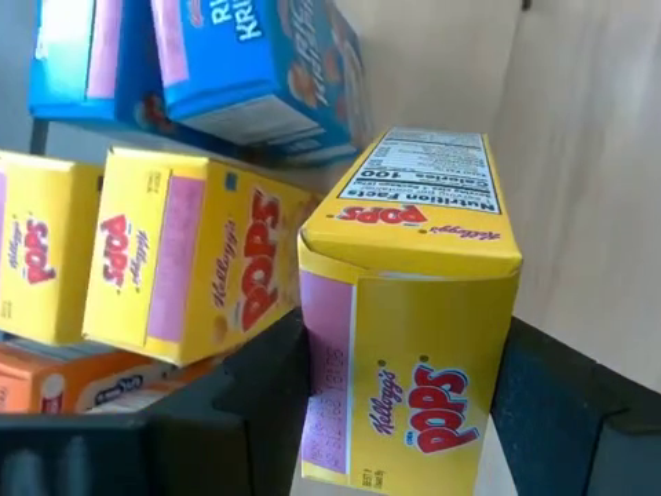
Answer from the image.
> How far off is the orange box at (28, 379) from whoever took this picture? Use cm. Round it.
18 centimeters
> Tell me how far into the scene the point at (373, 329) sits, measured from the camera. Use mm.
86 millimeters
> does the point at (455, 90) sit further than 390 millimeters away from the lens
Nope
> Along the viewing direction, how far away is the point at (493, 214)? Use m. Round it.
0.10 meters
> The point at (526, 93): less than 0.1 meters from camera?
Nope
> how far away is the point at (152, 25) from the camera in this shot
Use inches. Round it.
7 inches
